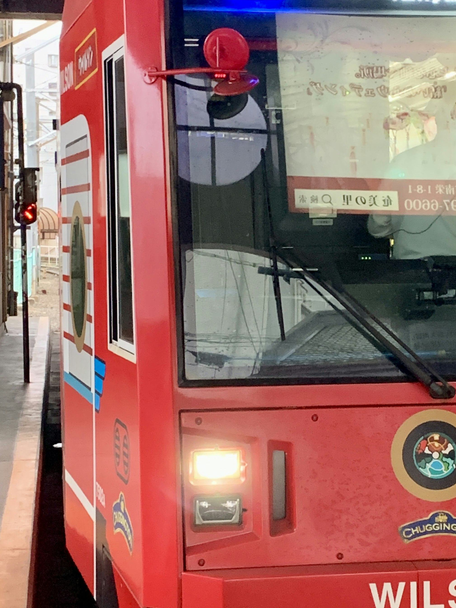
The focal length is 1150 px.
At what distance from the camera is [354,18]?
154 inches

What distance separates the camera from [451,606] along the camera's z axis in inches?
147

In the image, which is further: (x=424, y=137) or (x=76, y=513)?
(x=76, y=513)

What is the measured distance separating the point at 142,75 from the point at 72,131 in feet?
4.54

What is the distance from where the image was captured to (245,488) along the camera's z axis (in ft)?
12.5

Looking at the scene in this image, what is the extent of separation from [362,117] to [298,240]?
1.56ft

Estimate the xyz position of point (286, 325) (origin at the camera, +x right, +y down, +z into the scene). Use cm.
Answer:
(20, 7, 388)

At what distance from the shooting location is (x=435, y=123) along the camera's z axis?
3.93 metres

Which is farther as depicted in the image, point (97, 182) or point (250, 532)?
point (97, 182)

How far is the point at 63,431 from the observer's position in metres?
5.91

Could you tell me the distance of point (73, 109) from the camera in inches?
205

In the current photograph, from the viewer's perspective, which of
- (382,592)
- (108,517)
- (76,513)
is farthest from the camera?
(76,513)

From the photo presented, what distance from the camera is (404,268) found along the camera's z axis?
12.9 feet

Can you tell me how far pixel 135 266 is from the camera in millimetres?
3870

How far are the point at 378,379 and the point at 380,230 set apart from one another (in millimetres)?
511

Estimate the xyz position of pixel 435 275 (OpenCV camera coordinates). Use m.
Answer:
(0.72, -0.10, 3.96)

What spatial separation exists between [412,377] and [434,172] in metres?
0.70

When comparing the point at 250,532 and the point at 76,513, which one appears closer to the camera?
the point at 250,532

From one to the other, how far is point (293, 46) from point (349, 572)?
176 cm

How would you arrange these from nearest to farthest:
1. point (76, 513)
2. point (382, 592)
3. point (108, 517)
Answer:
point (382, 592), point (108, 517), point (76, 513)

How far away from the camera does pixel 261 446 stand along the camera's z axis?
12.5ft

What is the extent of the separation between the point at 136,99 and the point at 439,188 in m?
1.06

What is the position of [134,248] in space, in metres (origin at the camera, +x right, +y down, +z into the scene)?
(-0.31, -0.18, 3.88)
